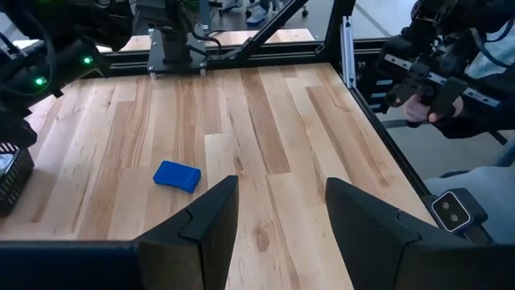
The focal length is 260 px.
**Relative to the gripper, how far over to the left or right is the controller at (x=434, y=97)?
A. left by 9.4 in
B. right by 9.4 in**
B.

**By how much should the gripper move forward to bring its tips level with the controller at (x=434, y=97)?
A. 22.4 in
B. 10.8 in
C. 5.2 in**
B.

